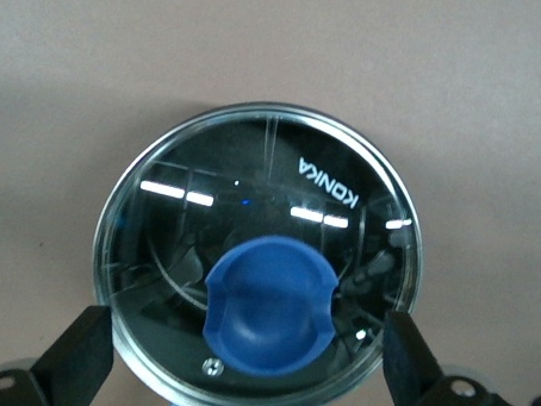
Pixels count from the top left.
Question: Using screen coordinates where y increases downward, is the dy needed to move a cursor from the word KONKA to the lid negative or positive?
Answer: positive

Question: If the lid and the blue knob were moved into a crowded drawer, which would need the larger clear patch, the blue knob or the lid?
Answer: the lid

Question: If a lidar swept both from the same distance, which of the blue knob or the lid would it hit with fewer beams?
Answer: the blue knob

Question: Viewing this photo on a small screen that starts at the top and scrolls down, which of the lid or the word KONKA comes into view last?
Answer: the lid

